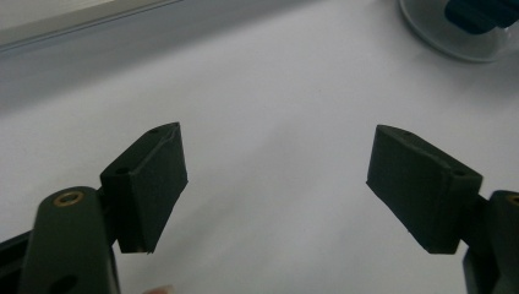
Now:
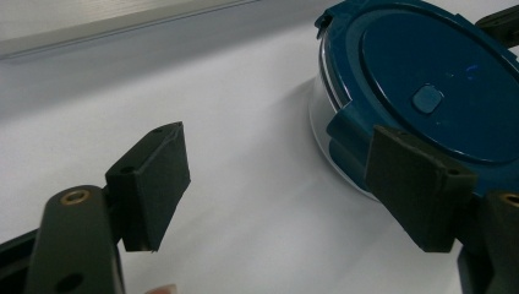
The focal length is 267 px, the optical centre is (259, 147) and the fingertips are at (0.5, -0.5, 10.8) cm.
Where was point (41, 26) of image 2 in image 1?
[8, 20]
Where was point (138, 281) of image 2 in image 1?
[135, 280]
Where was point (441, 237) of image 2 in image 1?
[446, 238]
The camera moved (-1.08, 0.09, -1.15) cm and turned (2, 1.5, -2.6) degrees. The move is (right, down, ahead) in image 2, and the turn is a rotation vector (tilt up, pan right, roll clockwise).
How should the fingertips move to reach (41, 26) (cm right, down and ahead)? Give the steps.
Same point in image 1: (8, 20)
Lens distortion: small
Corrected for the turn = (8, 20) rotated by (-2, -1.5, 2.6) degrees = (5, 17)
Parallax in x = 5 - 41 = -36 px
Pixels from centre = 5 - 259 = -254 px
Depth = (focal length · move right - pixels from centre · move ahead) / parallax = (267 · (-1.08) - (-254) · (-1.15)) / (-36) = (-288.36 - 292.1) / (-36) = -580.46 / (-36) = 16.1 cm
Right of the camera ≈ -13.3 cm
Down from the camera ≈ -7.4 cm
Offset = (right, down, depth) - fingertips = (-13.3, -7.4, 16.1) - (0.5, -0.5, 10.8) = (-13.8, -6.9, 5.3) cm
Between the fingers? no
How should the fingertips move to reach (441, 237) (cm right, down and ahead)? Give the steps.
Same point in image 1: (446, 238)
Lens distortion: small
Corrected for the turn = (446, 238) rotated by (-2, -1.5, 2.6) degrees = (434, 255)
Parallax in y = 255 - 237 = 18 px
Pixels from centre = 255 - 147 = 108 px
Depth = (focal length · move down - pixels from centre · move ahead) / parallax = (267 · 0.09 - 108 · (-1.15)) / 18 = (24.03 - (-124.2)) / 18 = 148.23 / 18 = 8.2 cm
Right of the camera = (x - centre x) · depth / focal length = (441 - 259) · 8.2 / 267 = 5.6 cm
Down from the camera = (y - centre y) · depth / focal length = (237 - 147) · 8.2 / 267 = 2.8 cm
Offset = (right, down, depth) - fingertips = (5.6, 2.8, 8.2) - (0.5, -0.5, 10.8) = (5.1, 3.3, -2.6) cm
Between the fingers? no
